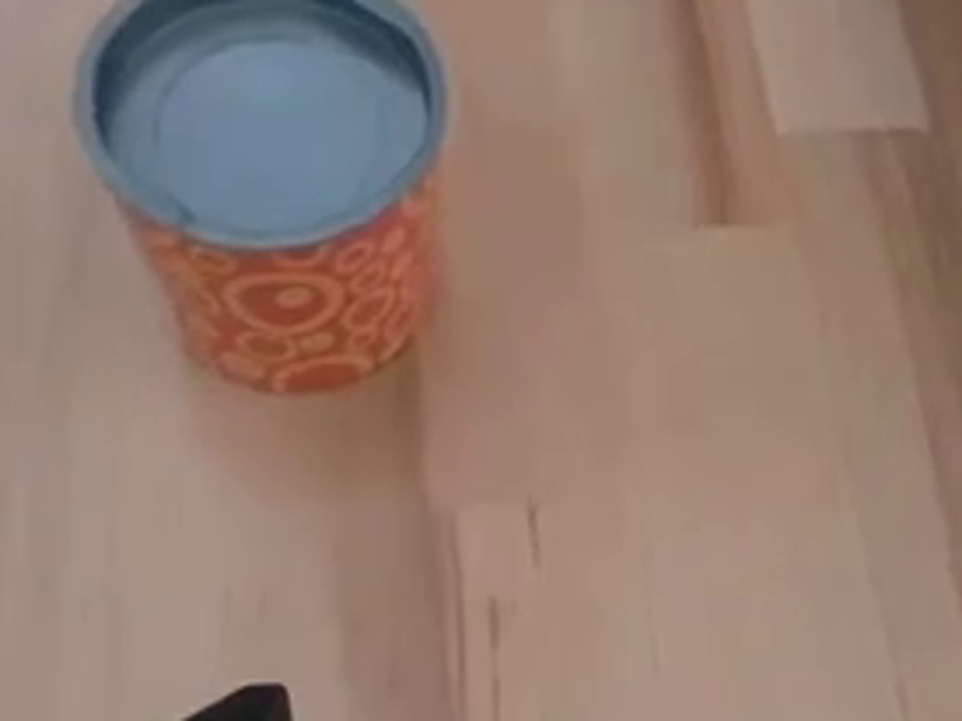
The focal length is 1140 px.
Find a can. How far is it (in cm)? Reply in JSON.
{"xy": [257, 82], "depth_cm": 21.2}
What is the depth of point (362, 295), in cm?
21.8
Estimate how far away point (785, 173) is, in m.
0.279
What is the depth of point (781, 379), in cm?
26.0
